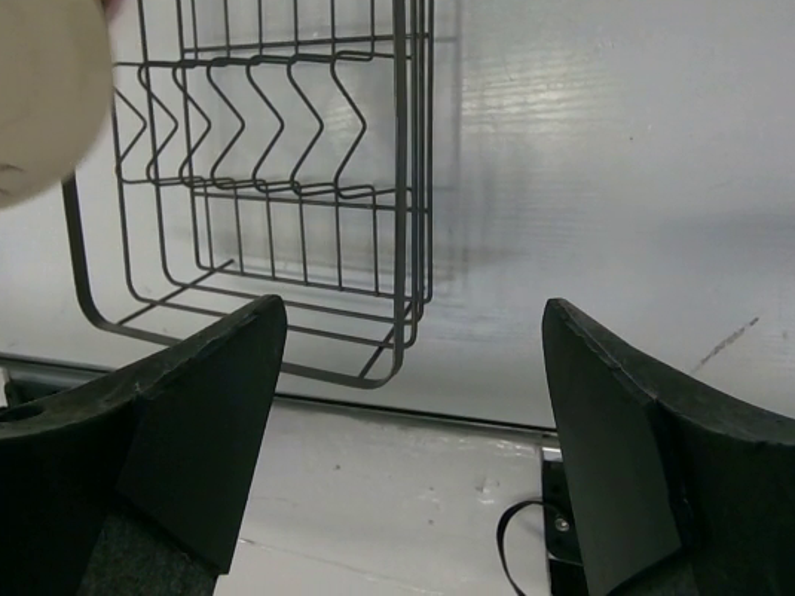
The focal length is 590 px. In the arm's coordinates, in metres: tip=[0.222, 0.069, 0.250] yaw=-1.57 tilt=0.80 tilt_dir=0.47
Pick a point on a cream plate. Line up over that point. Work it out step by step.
Cream plate: pixel (28, 82)
Going straight down, the gripper lands at: (588, 205)
Gap right in the picture: about -0.250 m
Gap up in the picture: about 0.070 m
Picture right, in the arm's axes = (cos(yaw), sin(yaw)) = (cos(-1.57), sin(-1.57)) = (0.001, -1.000)
Picture up, in the arm's axes = (-sin(yaw), cos(yaw)) = (1.000, 0.001)
Move = gap right * picture right + gap up * picture up = -0.250 * (0.001, -1.000) + 0.070 * (1.000, 0.001) = (0.070, 0.250) m
Target = tip + move = (0.222, 0.069) + (0.070, 0.250) = (0.292, 0.319) m
Distance to move = sqrt(0.070^2 + 0.250^2) = 0.260 m
Lined up already (within 0.02 m)? 0.260 >= 0.02, so no
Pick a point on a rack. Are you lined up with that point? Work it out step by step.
Rack: pixel (274, 121)
Going straight down, the gripper lands at: (588, 205)
Gap right in the picture: about -0.231 m
Gap up in the picture: about 0.052 m
Picture right, in the arm's axes = (cos(yaw), sin(yaw)) = (cos(-1.57), sin(-1.57)) = (0.001, -1.000)
Picture up, in the arm's axes = (-sin(yaw), cos(yaw)) = (1.000, 0.001)
Move = gap right * picture right + gap up * picture up = -0.231 * (0.001, -1.000) + 0.052 * (1.000, 0.001) = (0.052, 0.231) m
Target = tip + move = (0.222, 0.069) + (0.052, 0.231) = (0.274, 0.300) m
Distance to move = sqrt(0.052^2 + 0.231^2) = 0.237 m
Lined up (within 0.02 m)? 0.237 >= 0.02, so no
